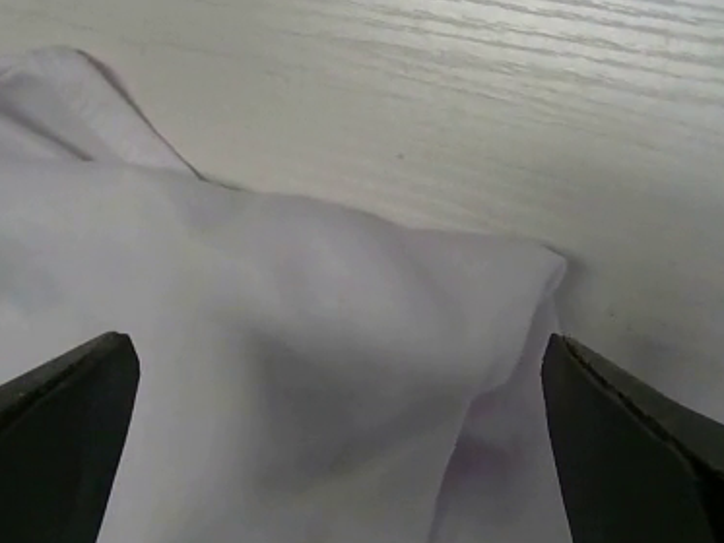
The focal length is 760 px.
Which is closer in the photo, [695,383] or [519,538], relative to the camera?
[695,383]

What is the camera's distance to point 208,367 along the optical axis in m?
0.234

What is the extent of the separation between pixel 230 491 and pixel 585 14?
0.563ft

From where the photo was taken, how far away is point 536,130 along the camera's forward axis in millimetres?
206

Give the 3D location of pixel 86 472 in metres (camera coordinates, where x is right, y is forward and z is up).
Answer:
(-0.046, 0.126, -0.033)

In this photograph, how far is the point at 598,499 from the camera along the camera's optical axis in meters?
0.116

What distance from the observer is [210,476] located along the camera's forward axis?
0.235 m

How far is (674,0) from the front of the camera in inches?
7.46

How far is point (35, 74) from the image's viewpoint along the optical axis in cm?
24.7

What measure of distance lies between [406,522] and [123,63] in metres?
0.170

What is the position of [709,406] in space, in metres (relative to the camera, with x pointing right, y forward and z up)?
(0.095, 0.206, -0.037)

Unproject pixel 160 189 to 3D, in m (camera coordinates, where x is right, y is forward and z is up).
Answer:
(-0.064, 0.240, 0.026)

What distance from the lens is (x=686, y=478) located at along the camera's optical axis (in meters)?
0.085

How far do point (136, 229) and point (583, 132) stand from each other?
0.137 m

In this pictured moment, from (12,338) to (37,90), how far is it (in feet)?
0.270

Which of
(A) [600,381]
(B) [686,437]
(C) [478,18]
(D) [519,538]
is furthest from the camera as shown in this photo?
(D) [519,538]

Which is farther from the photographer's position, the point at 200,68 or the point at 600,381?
the point at 200,68

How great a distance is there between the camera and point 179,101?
236 mm

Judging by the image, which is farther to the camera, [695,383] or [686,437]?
[695,383]

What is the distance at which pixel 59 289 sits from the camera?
0.803ft

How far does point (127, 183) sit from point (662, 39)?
16.3 centimetres

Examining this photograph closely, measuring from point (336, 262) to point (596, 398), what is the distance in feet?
0.403

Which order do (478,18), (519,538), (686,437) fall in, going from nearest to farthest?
(686,437) < (478,18) < (519,538)
